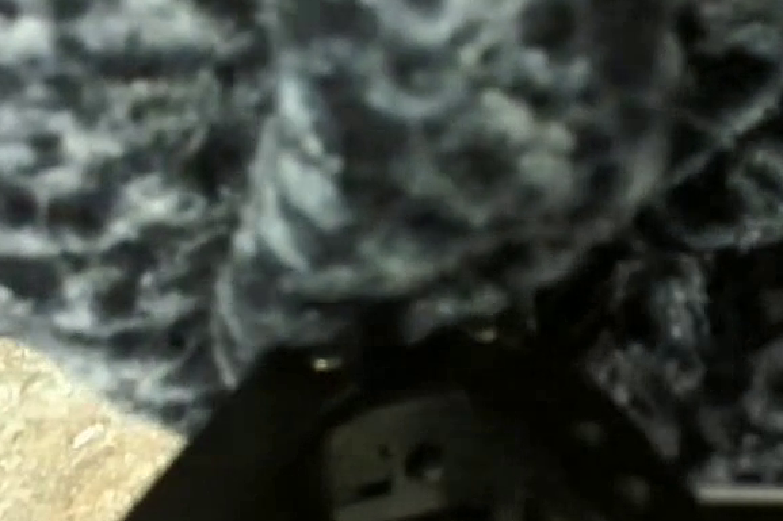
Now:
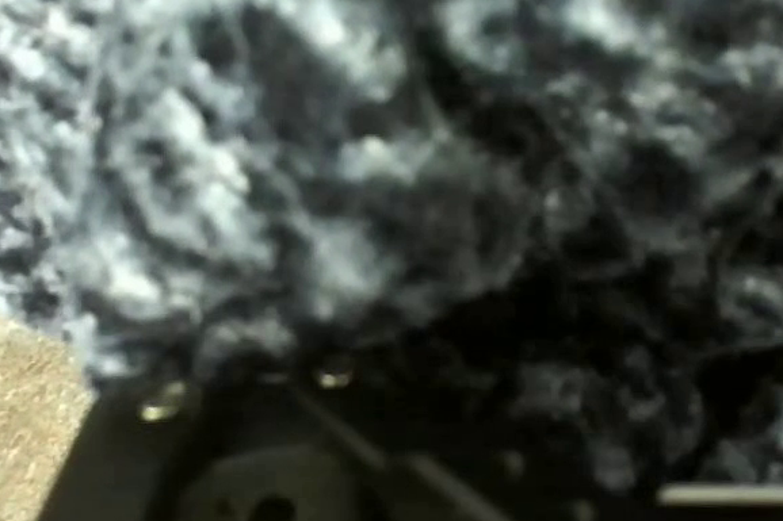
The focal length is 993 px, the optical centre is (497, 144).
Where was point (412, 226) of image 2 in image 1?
moved
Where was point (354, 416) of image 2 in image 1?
on the gripper
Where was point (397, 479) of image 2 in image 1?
on the gripper
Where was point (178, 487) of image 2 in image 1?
on the gripper
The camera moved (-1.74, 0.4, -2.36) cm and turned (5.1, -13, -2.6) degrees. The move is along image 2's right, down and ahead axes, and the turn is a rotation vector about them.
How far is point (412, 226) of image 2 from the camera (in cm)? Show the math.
Same point in image 1: it moved, so can't triangulate
Depth by eye ≈ 8.9 cm
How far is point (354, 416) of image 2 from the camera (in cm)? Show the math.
Same point in image 1: it moves with the camera, so can't triangulate
Depth by eye ≈ 10.6 cm
